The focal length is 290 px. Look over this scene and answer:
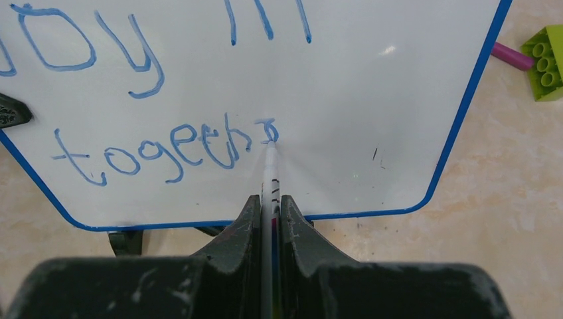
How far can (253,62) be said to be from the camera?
159mm

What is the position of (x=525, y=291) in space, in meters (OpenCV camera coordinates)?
(0.209, 0.111, 0.244)

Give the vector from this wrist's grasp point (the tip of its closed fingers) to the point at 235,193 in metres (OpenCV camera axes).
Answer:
(-0.031, 0.004, 0.069)

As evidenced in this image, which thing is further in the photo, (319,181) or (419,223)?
(419,223)

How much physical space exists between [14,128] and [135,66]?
95 mm

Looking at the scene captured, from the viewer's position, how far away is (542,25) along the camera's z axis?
307mm

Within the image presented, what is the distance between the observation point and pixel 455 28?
0.493 ft

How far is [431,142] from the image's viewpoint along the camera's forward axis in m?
0.195

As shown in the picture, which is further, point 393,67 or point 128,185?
point 128,185

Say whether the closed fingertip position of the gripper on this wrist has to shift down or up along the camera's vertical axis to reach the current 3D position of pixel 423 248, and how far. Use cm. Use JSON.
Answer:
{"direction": "down", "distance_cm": 5.7}

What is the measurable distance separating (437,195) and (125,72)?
268 mm

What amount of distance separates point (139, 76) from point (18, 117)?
7.9 cm

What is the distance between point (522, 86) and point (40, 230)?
1.620 feet

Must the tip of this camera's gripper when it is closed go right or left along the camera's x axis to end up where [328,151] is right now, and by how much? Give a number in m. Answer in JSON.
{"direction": "right", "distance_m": 0.036}

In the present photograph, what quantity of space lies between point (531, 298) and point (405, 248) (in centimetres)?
11.1

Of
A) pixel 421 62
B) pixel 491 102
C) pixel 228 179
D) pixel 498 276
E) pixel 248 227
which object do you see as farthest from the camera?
pixel 491 102

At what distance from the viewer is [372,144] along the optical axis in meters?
0.195

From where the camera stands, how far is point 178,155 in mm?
196

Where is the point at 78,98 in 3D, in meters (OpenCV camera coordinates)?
(-0.121, -0.037, 0.169)

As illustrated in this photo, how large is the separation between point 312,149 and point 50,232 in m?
0.257

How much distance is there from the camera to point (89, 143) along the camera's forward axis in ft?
0.618

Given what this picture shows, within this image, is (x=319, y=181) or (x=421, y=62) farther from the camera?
(x=319, y=181)

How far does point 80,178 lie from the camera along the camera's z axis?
0.206m

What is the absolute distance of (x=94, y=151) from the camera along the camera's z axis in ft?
0.629

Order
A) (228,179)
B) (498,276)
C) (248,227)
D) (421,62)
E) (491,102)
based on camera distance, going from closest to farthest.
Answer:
(248,227) → (421,62) → (228,179) → (498,276) → (491,102)

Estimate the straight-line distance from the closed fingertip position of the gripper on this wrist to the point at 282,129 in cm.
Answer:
5.5

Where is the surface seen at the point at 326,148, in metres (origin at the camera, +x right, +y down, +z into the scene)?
(0.030, -0.009, 0.196)
